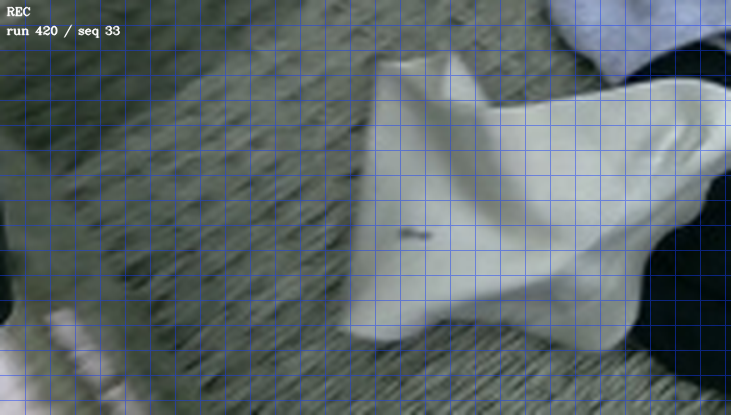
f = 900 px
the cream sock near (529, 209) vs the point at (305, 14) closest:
the cream sock near (529, 209)
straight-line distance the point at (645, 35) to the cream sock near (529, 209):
7.5 centimetres
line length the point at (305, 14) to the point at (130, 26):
5.4 centimetres
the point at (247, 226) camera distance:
27.0 centimetres
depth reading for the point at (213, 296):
26.7 centimetres
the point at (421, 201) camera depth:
24.1 centimetres
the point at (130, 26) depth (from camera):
27.8 centimetres
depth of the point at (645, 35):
25.9 centimetres
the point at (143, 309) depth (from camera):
26.3 centimetres
